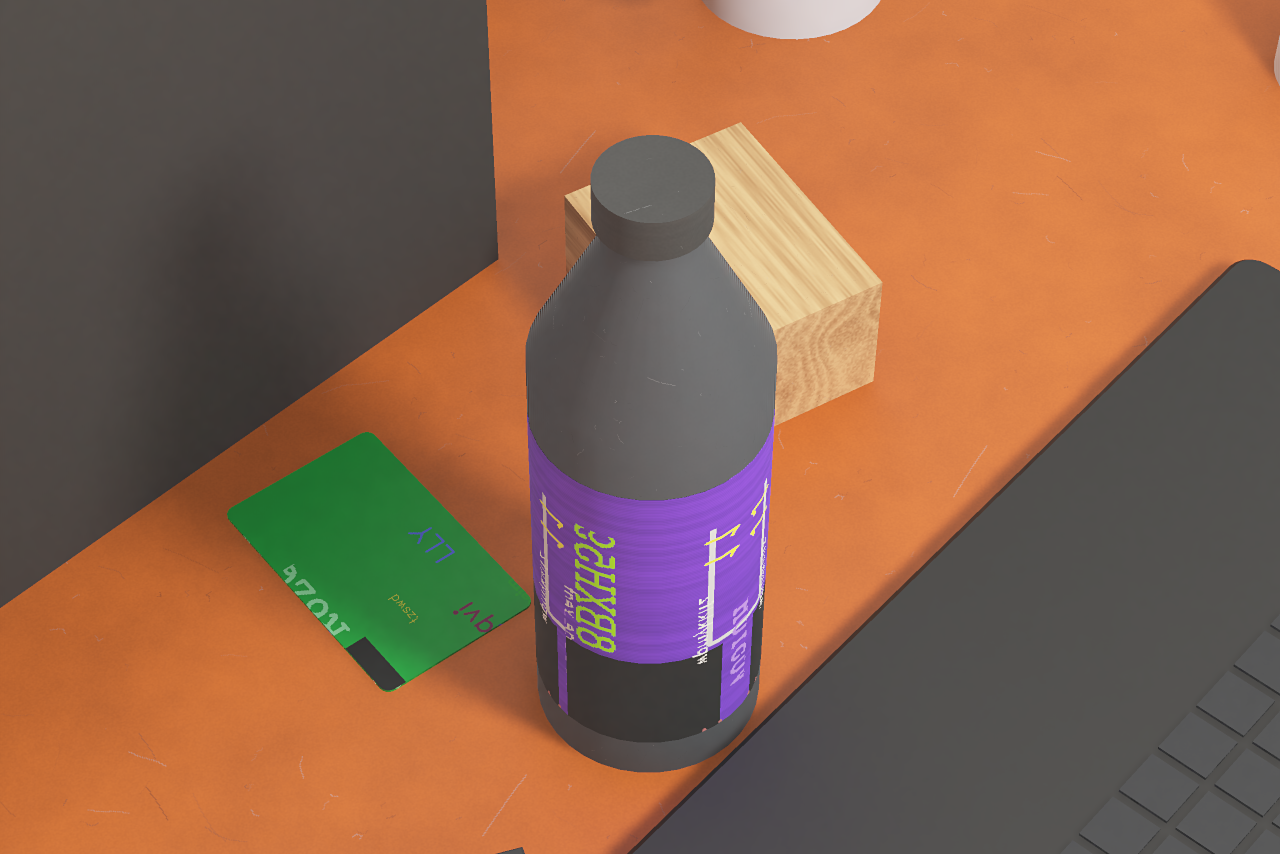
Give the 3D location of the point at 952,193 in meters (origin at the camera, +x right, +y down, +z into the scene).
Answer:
(0.104, -0.078, 1.016)

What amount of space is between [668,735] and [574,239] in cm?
18.3

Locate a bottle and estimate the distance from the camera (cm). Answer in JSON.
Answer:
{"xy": [650, 473], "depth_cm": 76.4}

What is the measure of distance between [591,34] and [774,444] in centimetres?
19.7

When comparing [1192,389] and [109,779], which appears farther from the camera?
[1192,389]

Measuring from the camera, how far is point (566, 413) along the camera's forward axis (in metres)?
0.76

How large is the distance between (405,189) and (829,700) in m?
0.21

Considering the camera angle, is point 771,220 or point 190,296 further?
point 771,220

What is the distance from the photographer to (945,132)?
1.03 metres

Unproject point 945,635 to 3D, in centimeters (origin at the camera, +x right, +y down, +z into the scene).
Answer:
(8.8, 6.0, 88.2)

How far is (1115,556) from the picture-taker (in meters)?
0.90

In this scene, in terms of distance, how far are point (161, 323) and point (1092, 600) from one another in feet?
0.93

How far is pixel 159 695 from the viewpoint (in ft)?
2.89

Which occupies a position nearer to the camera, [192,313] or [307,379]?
[192,313]

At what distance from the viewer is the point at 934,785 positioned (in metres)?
0.85

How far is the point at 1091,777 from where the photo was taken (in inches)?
33.45

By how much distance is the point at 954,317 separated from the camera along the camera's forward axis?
3.213 feet

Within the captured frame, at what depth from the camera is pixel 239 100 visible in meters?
0.85
